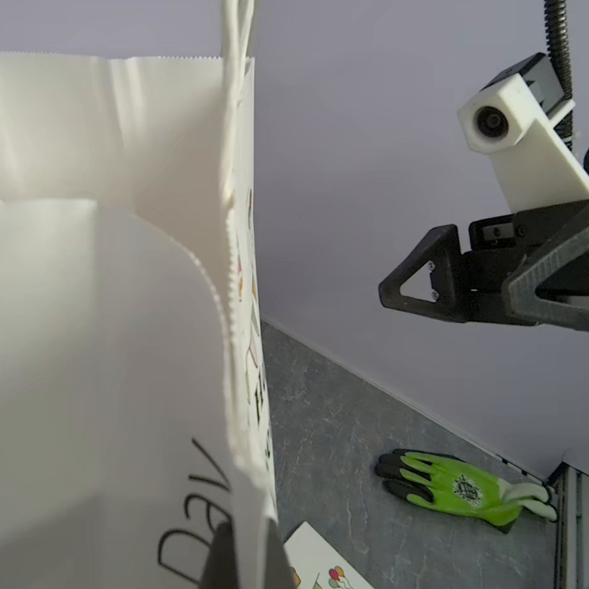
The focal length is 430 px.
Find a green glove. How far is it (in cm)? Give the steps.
Position in the image: (440, 483)
Opposite edges: (376, 463), (556, 517)
Apparent size = √((556 - 376)² + (517 - 463)²) = 188 px
Physical size ≈ 24.3 cm
Distance from the camera = focal length · physical size / apparent size = 430 · 24.3 / 188 = 55.6 cm
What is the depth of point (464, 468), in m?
0.620
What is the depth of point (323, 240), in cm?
75.0
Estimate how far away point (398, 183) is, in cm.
65.1
